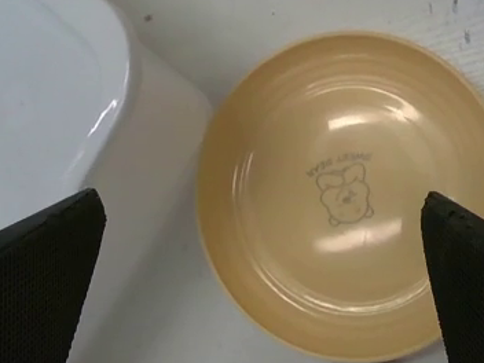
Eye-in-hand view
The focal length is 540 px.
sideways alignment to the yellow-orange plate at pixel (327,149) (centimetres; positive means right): +3
